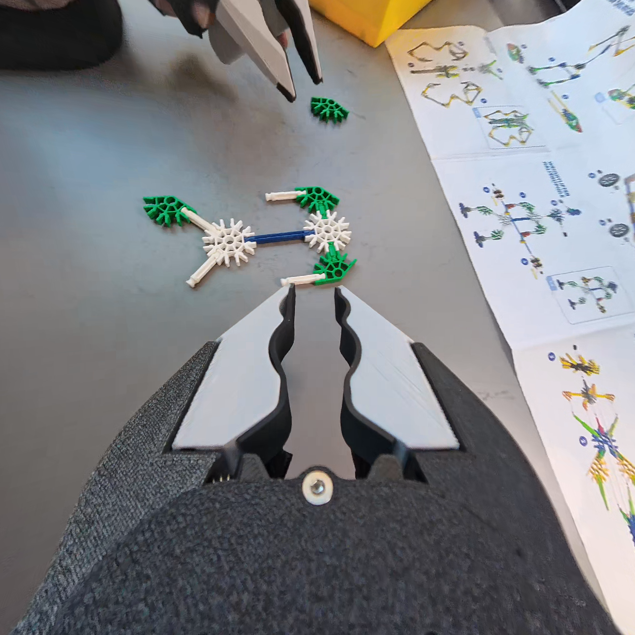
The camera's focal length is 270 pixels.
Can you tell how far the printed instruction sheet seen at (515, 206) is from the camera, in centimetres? 25.2 centimetres
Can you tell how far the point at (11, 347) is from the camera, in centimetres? 16.3 centimetres
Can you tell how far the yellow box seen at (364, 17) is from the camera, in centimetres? 26.5 centimetres
